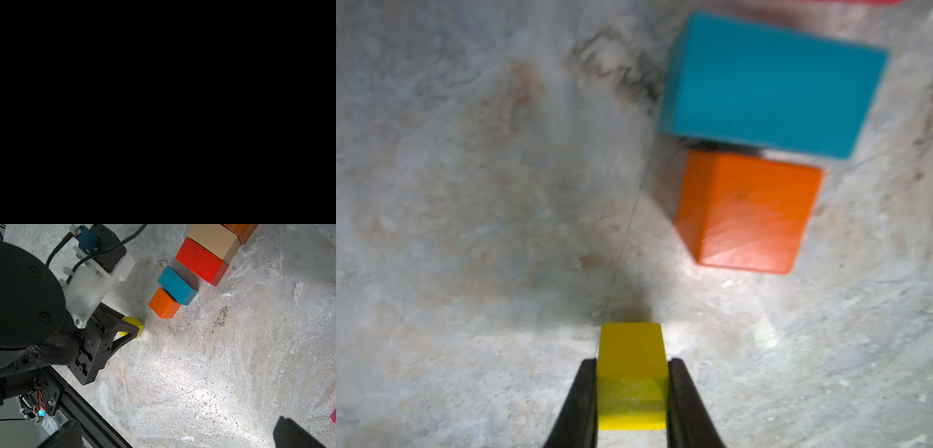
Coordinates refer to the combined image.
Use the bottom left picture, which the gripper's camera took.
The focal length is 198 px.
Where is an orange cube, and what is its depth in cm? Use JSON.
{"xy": [164, 303], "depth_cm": 27.4}
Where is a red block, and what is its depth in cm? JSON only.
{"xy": [201, 259], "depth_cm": 24.7}
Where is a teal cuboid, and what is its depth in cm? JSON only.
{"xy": [176, 284], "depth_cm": 26.4}
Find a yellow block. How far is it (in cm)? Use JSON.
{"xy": [133, 325], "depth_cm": 29.4}
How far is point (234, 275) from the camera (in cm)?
25.6
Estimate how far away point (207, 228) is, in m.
0.243
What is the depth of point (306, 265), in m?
0.223
